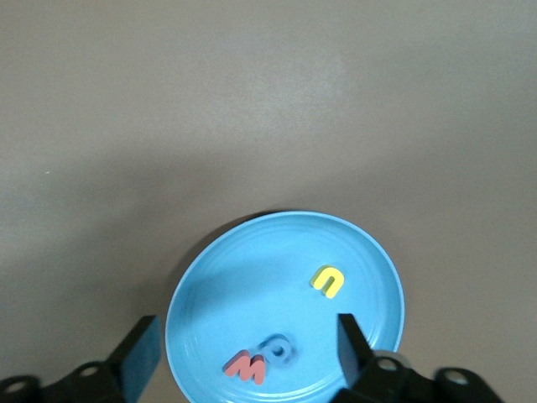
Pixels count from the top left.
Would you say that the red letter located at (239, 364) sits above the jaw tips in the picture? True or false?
false
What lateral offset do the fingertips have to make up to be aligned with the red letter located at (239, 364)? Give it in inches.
left 0.6 inches
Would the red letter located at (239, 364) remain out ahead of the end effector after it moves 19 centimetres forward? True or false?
false
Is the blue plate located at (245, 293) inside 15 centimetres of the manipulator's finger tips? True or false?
true
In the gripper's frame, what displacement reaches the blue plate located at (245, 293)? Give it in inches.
left 0.4 inches, down 1.1 inches and forward 4.1 inches
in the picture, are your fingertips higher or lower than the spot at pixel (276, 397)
higher
